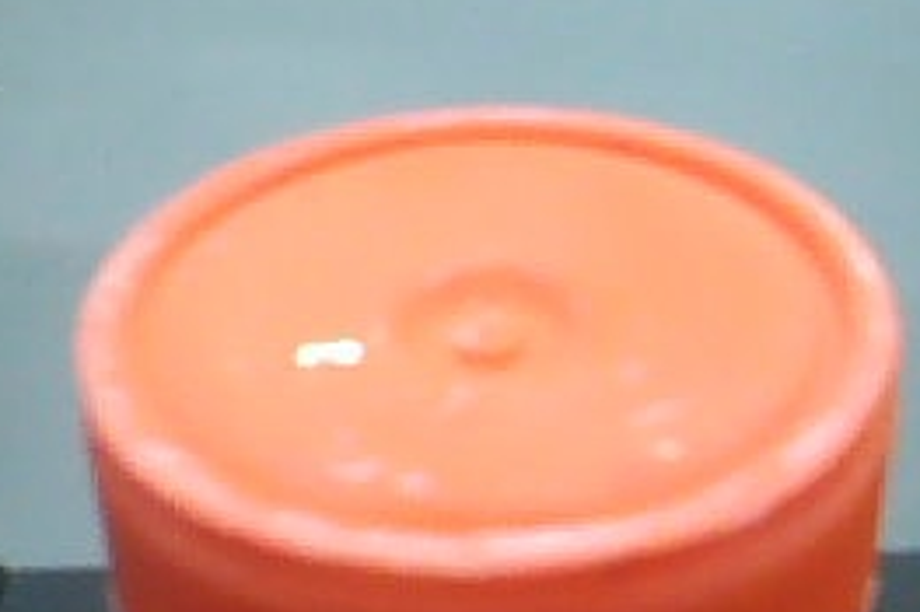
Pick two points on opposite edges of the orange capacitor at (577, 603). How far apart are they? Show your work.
True span ~ 3.6 cm
Edges: (117, 603), (869, 603)
Apparent span = 869 - 117 = 752 px
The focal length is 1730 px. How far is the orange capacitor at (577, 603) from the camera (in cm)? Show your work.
Distance = focal length * true span / apparent span = 1730 * 3.6 / 752 = 8.3 cm
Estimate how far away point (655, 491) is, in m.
0.076
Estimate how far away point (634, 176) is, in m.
0.096
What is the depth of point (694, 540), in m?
0.075
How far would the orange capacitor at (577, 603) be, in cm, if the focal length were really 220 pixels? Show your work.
Distance = focal length * true span / apparent span = 220 * 3.6 / 752 = 1.1 cm
